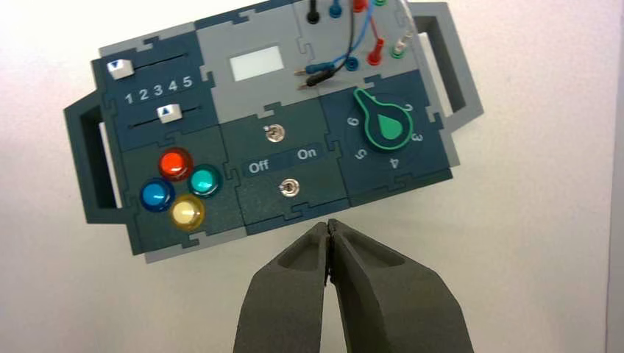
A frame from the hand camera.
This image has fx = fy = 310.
> Compare the depth of the green teardrop knob at (384, 124) and the spot at (230, 330); which is closer to the camera?
the green teardrop knob at (384, 124)
> Tell me if the spot at (477, 304) is beyond 6 inches from the camera.
yes
> So how far away from us is the spot at (543, 109) in this picture?
about 14.7 inches
> What distance is there between the green teardrop knob at (384, 124) and the spot at (581, 202)?
about 11.1 inches
